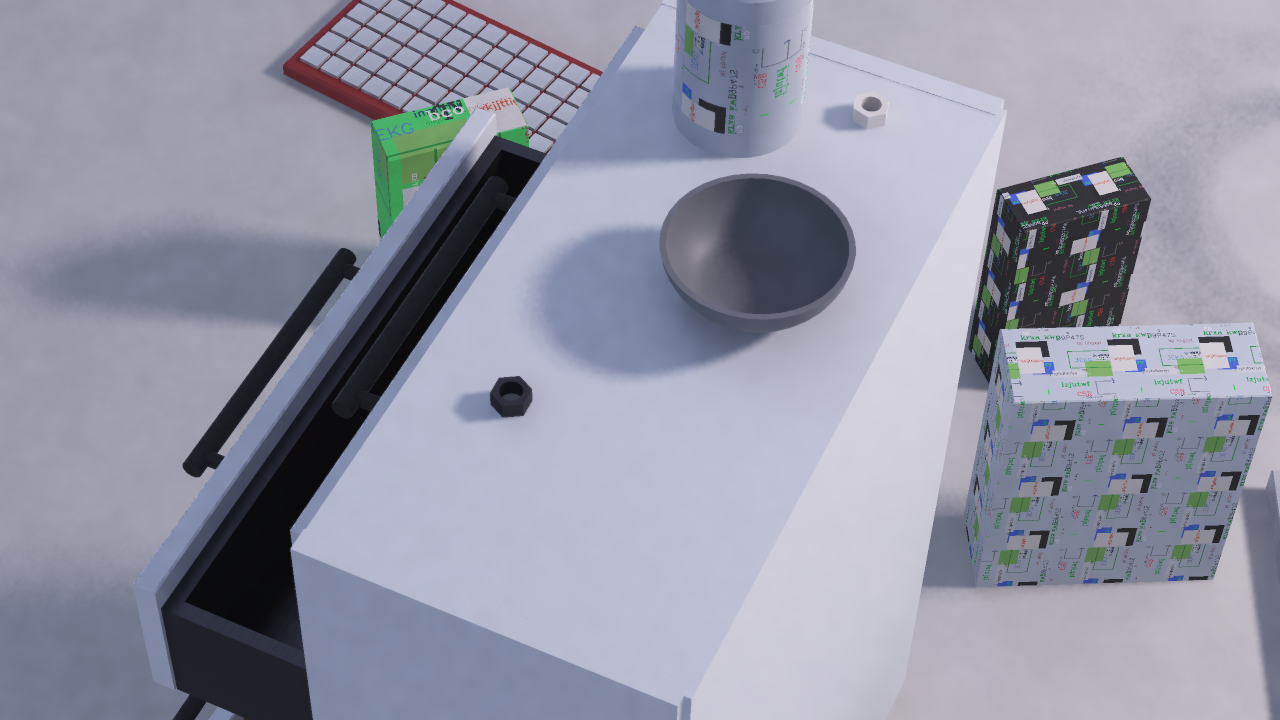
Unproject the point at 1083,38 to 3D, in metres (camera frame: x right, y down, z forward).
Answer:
(0.342, -0.248, 2.067)

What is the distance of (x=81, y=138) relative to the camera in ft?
6.479

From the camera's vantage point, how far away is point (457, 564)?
1.122 meters

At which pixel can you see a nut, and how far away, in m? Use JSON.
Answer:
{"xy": [511, 388], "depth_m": 1.178}

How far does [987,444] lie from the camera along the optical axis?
1.678 metres

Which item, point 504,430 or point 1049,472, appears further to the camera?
point 1049,472

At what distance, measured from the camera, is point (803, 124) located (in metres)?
1.292

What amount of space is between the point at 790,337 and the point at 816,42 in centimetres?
19.2

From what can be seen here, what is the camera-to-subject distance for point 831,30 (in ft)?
6.780

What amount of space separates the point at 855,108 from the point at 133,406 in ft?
2.321

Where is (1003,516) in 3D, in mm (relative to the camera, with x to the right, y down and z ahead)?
(227, 98, 1676)

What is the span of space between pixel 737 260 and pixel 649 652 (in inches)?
8.50

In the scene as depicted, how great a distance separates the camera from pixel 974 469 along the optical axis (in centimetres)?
172.7

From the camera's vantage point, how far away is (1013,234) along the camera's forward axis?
173.3 centimetres

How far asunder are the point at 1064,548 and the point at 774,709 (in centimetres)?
48.1

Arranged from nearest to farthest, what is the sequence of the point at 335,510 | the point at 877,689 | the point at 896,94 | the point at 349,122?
the point at 335,510, the point at 896,94, the point at 877,689, the point at 349,122

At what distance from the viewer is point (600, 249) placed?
1.237 m

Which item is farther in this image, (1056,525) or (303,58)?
(303,58)
